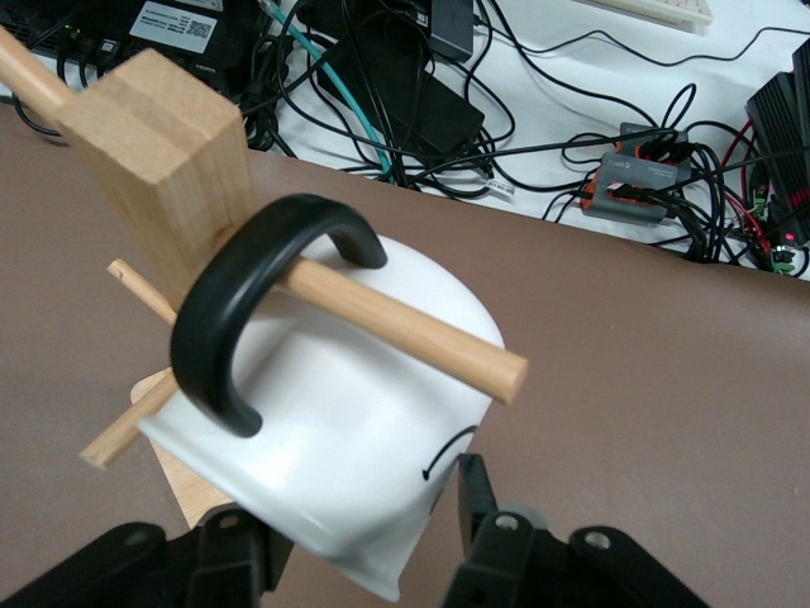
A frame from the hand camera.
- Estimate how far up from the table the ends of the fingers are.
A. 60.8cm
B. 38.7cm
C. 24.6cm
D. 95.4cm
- C
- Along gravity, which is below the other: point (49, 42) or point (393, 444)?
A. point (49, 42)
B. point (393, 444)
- A
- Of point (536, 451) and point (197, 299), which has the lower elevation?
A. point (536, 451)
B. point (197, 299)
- A
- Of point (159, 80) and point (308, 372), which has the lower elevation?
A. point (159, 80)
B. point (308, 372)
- B
